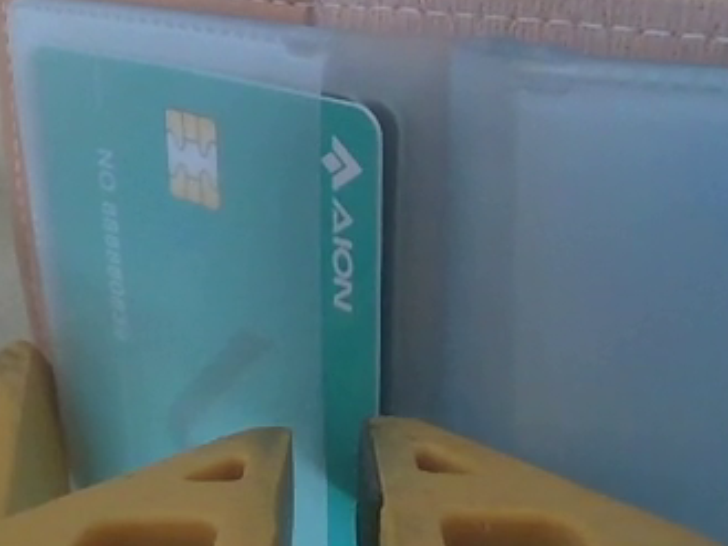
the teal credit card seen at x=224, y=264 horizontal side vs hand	left
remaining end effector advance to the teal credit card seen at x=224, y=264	1.7 centimetres
